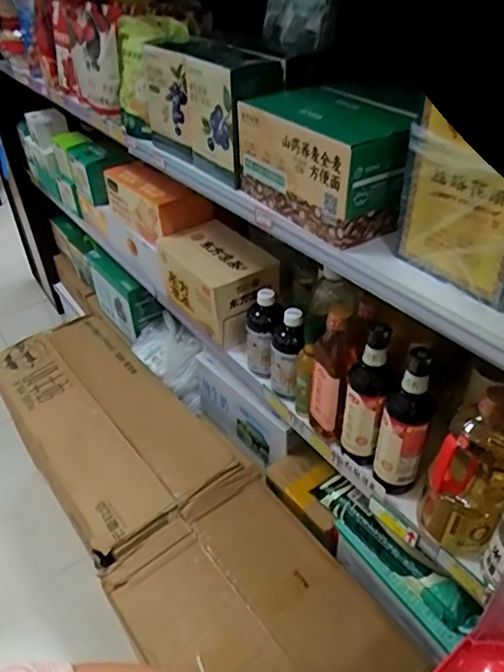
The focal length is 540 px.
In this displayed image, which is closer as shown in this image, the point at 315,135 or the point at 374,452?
the point at 315,135

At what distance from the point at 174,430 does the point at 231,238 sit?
56.3cm

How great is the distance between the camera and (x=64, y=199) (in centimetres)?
159.6

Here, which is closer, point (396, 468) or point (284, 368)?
point (396, 468)

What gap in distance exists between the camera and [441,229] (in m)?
0.592

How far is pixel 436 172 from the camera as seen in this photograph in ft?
1.849

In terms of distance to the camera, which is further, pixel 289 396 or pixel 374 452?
pixel 289 396

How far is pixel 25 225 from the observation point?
2130mm

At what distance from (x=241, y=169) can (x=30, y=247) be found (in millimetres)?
1669

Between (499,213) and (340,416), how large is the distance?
1.357 feet

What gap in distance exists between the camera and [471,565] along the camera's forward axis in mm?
697

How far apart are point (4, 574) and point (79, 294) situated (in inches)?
36.91

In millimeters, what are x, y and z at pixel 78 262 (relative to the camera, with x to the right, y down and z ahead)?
(-594, -250, 1834)

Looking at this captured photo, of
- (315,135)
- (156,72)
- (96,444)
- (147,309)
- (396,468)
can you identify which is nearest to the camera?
(315,135)

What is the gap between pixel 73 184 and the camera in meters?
1.460

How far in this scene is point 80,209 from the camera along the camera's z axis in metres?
1.525

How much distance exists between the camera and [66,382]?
124.3 cm

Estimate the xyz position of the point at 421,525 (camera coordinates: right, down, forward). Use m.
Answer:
(0.241, 0.269, 0.760)

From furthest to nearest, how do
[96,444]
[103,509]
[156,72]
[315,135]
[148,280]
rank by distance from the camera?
1. [148,280]
2. [96,444]
3. [103,509]
4. [156,72]
5. [315,135]

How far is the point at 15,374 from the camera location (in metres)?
1.279

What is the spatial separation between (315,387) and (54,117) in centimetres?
123.1

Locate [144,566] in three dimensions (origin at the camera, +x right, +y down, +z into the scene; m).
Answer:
(-0.180, 0.388, 0.902)

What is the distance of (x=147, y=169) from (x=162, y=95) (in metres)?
0.346
